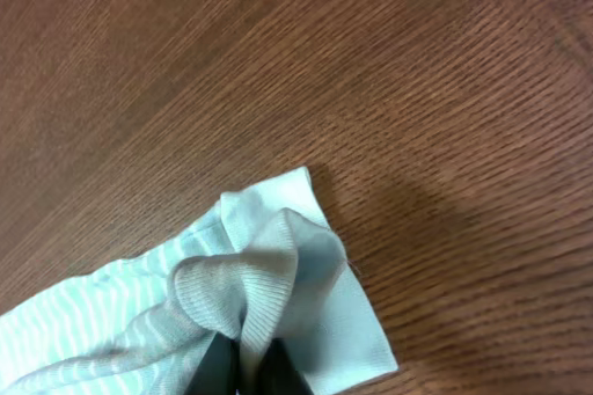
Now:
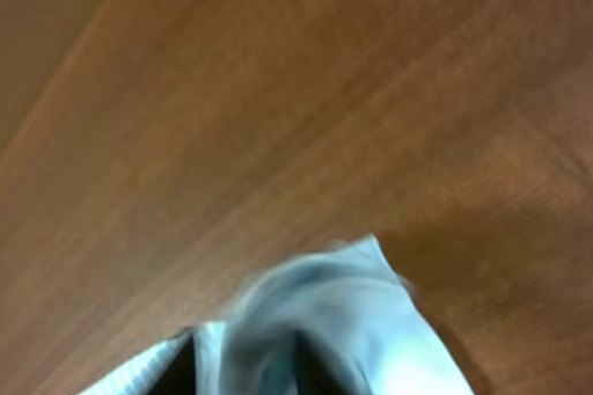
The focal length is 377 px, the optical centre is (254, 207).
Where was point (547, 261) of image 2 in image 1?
[520, 165]
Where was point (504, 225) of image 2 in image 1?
[475, 122]
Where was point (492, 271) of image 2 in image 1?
[455, 178]
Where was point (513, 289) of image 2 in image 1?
[476, 198]
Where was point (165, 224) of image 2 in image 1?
[86, 125]
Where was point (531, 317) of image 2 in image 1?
[491, 232]
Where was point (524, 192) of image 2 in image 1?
[504, 81]
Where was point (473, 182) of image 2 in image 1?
[445, 69]
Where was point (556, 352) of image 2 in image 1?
[514, 271]
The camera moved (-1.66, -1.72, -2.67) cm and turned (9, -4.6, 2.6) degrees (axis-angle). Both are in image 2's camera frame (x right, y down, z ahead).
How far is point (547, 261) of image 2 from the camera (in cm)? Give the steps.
Match in image 1: (520, 165)
Lens distortion: small
Corrected for the turn = (520, 165) rotated by (-9, 4.6, -2.6) degrees = (565, 210)
Parallax in y = 210 - 261 = -51 px
Pixels from centre = 210 - 207 = 3 px
Depth = (focal length · move down - pixels from centre · move ahead) / parallax = (377 · (-1.72) - 3 · (-2.67)) / (-51) = (-648.44 - (-8.01)) / (-51) = -640.43 / (-51) = 12.6 cm
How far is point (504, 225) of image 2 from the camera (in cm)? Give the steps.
Match in image 1: (475, 122)
Lens distortion: small
Corrected for the turn = (475, 122) rotated by (-9, 4.6, -2.6) degrees = (508, 169)
Parallax in y = 169 - 225 = -56 px
Pixels from centre = 169 - 207 = -38 px
Depth = (focal length · move down - pixels from centre · move ahead) / parallax = (377 · (-1.72) - (-38) · (-2.67)) / (-56) = (-648.44 - 101.46) / (-56) = -749.9 / (-56) = 13.4 cm
